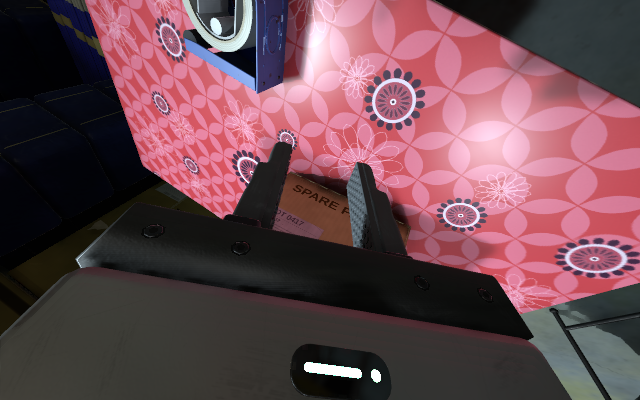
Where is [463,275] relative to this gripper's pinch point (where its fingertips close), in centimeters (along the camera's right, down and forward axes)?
(4.4, 4.5, -7.8)

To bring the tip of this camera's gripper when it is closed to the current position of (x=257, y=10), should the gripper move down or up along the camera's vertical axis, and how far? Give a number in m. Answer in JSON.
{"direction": "up", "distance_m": 0.163}

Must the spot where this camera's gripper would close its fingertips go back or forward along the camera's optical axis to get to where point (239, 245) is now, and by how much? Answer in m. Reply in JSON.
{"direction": "back", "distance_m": 0.092}

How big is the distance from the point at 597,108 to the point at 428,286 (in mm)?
272

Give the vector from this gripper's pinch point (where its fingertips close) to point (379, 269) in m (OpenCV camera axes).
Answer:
(0.016, 0.041, -0.086)

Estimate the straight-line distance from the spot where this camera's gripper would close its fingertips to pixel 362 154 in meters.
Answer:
0.20

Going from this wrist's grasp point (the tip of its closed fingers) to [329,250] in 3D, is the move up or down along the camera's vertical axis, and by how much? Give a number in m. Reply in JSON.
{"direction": "down", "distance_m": 0.036}

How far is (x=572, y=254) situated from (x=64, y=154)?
4.728 ft

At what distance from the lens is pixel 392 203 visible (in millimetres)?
362

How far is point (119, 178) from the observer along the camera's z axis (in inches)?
45.46

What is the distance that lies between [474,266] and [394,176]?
19.5cm

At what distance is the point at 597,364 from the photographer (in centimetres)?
131.9

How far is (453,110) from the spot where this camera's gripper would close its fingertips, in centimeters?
19.1

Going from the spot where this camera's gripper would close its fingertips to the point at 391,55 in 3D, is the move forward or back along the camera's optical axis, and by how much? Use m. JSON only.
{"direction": "forward", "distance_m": 0.097}

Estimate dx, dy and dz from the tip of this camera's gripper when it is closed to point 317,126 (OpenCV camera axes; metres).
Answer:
(-0.004, -0.086, 0.190)

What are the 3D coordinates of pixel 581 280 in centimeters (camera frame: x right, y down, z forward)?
(33.7, 10.4, 30.0)

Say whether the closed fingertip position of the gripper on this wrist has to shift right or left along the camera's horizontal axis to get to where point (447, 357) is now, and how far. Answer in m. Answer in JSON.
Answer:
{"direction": "right", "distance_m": 0.027}

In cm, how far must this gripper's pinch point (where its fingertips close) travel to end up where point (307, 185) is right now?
25.0

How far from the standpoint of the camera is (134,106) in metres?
0.53

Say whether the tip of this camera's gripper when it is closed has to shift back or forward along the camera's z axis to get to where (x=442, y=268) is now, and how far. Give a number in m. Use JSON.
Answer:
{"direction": "back", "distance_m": 0.078}
